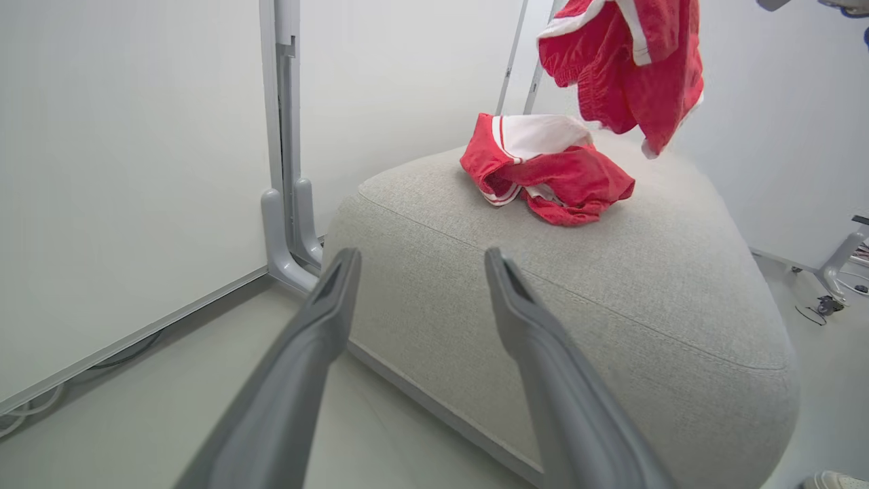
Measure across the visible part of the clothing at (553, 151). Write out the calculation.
True span ≈ 12.2 cm
Opposite edges: (534, 211), (565, 115)
Span in pixels = √((565 - 534)² + (211 - 115)²) = 101 px
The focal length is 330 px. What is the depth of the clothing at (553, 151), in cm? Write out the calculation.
Distance = focal length · true span / span in pixels = 330 · 12.2 / 101 = 39.9 cm
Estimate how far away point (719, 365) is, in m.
0.265
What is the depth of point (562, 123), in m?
0.397
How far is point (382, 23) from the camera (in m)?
0.707
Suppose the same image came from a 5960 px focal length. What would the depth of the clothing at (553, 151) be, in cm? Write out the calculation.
Distance = focal length · true span / span in pixels = 5960 · 12.2 / 101 = 719.9 cm
